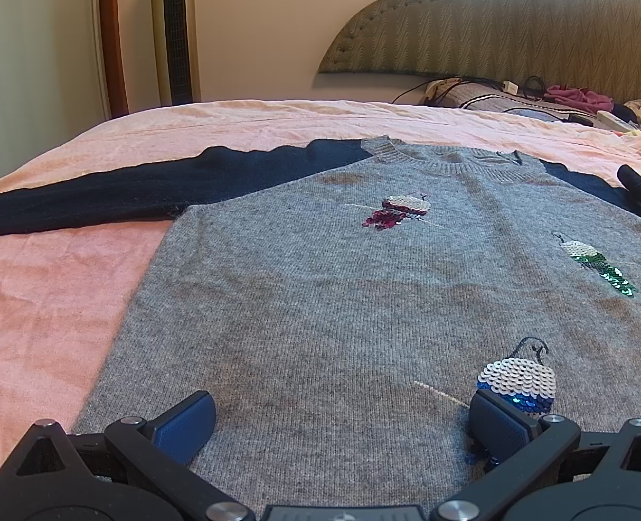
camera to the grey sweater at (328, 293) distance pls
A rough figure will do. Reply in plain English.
Looks like 8 in.
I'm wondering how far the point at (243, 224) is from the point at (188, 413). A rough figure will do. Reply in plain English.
The distance is about 6 in.
